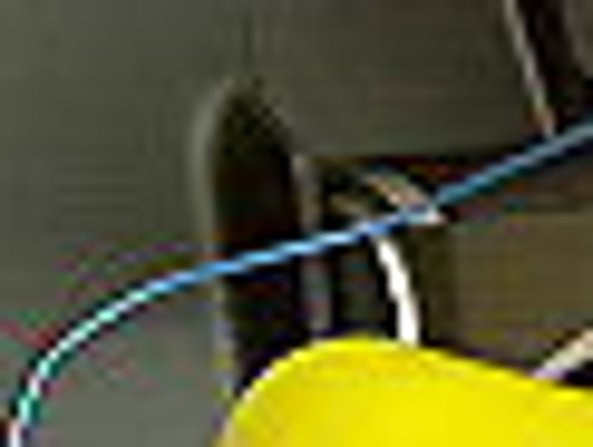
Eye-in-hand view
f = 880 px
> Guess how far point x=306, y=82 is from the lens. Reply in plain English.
Along the camera's viewing axis, point x=306, y=82 is 0.495 metres out.
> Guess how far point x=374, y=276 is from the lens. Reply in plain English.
Along the camera's viewing axis, point x=374, y=276 is 0.369 metres out.
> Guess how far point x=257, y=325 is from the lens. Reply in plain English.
Along the camera's viewing axis, point x=257, y=325 is 0.414 metres out.
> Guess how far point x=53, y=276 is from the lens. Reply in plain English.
Along the camera's viewing axis, point x=53, y=276 is 0.388 metres out.
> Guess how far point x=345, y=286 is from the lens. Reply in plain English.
Along the camera's viewing axis, point x=345, y=286 is 0.383 metres out.
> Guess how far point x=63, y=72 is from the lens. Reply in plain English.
Along the camera's viewing axis, point x=63, y=72 is 0.408 metres out.
